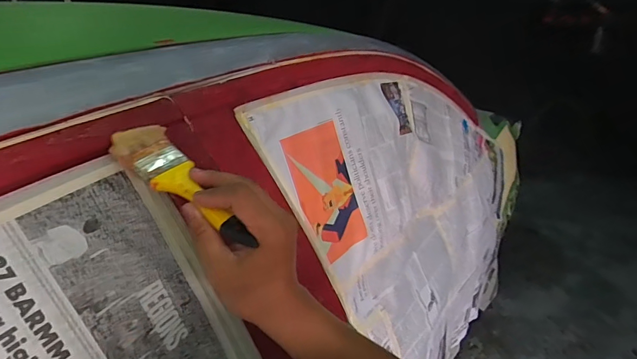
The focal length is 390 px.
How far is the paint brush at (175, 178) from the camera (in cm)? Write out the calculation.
Opposite edges: (114, 133), (258, 243)
Physical size across the view ≈ 16.4 cm
Size in pixels = √((258 - 114)² + (243 - 133)²) = 181 px
Distance from the camera = focal length · physical size / size in pixels = 390 · 16.4 / 181 = 35.3 cm
